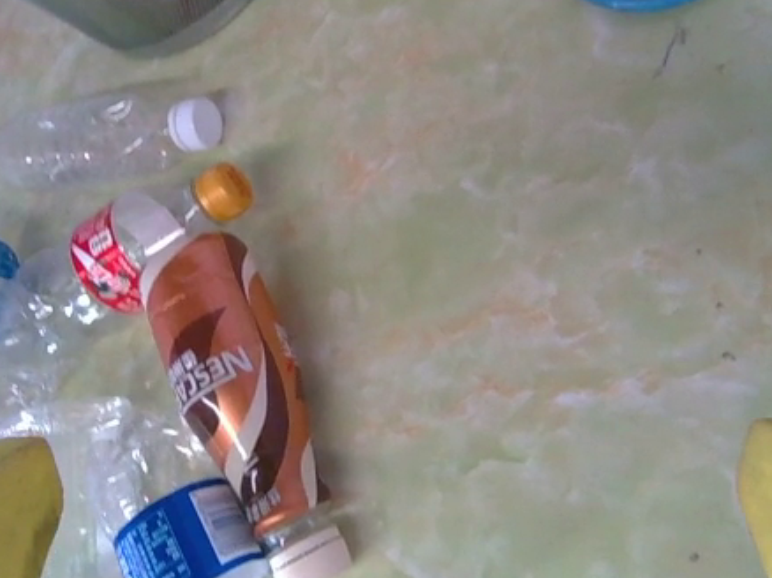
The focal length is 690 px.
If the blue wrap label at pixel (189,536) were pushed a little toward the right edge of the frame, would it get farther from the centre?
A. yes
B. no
B
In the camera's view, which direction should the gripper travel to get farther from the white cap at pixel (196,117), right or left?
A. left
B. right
B
